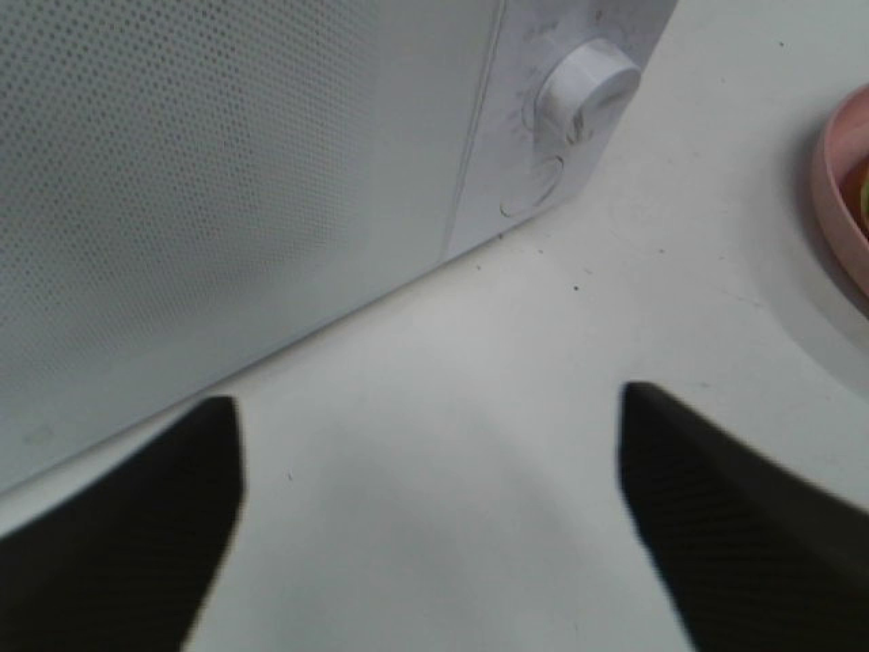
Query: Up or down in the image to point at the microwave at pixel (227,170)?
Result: Up
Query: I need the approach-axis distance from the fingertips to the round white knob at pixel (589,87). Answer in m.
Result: Roughly 0.144 metres
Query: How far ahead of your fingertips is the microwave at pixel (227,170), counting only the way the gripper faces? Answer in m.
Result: Roughly 0.086 metres
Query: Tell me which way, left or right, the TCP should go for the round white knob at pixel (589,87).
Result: Right
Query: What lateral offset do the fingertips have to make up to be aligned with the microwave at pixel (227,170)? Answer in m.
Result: Left: 0.055 metres
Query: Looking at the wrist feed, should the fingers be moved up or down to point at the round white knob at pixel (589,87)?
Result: Up
